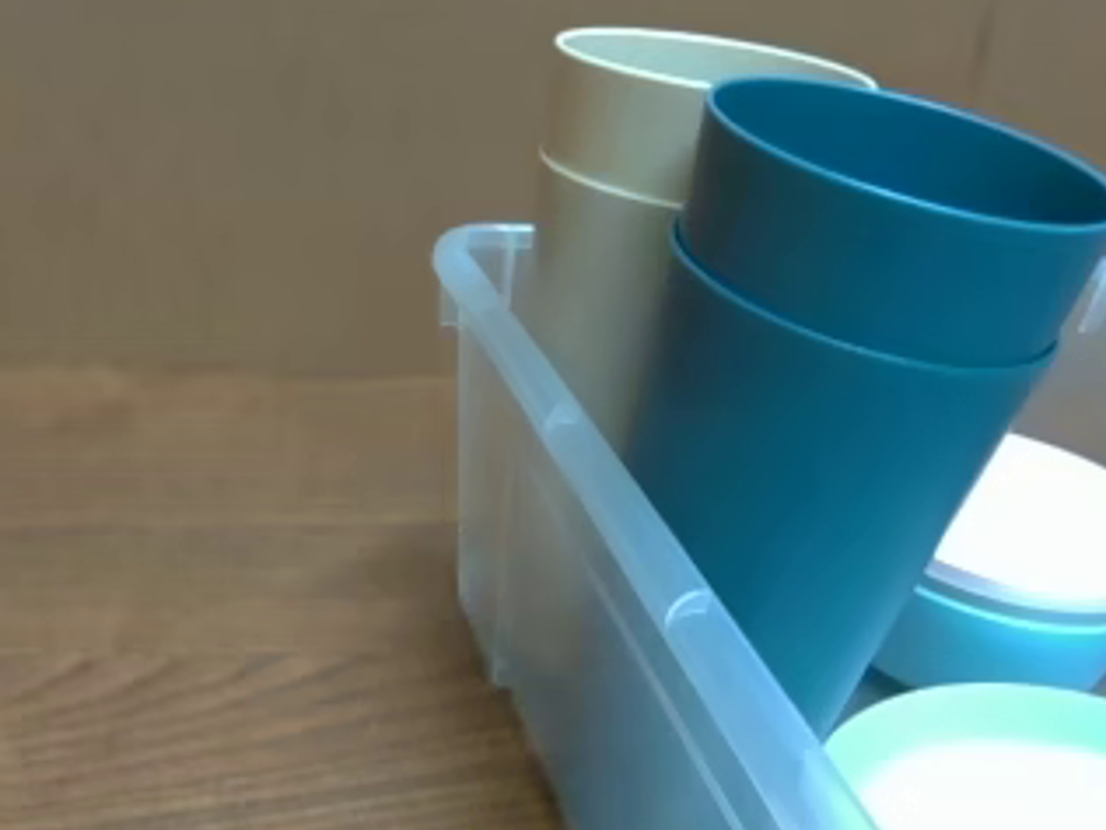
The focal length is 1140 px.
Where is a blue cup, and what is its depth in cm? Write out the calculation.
Location: (894, 218)
Opposite edges: (696, 157), (1082, 286)
Apparent span = √((1082 − 696)² + (286 − 157)²) = 407 px
Physical span ≈ 8.0 cm
Distance = focal length × physical span / apparent span = 1140 × 8.0 / 407 = 22.4 cm
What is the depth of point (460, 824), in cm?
33.8
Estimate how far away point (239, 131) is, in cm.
55.5
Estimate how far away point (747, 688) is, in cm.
19.9
